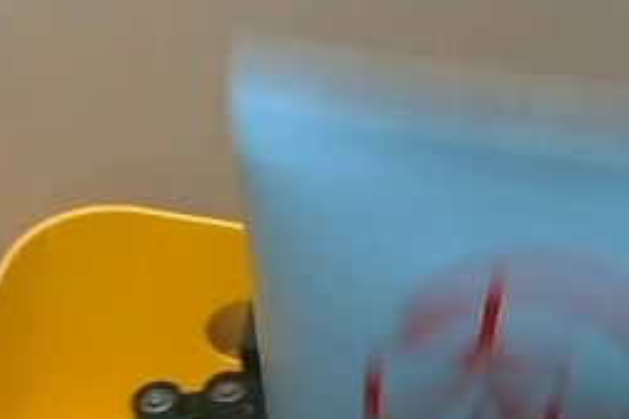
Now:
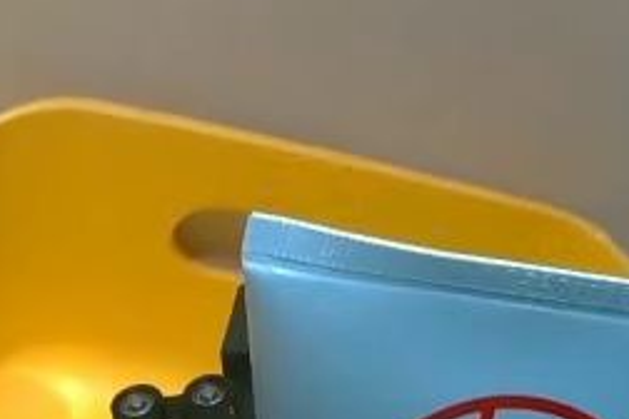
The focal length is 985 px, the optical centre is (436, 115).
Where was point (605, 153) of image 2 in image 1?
hidden
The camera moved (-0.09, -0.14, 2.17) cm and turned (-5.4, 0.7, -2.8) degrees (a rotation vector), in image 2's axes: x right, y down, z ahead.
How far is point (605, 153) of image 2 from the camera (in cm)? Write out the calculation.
In image 1: hidden, so can't triangulate
Estimated depth: about 29.8 cm
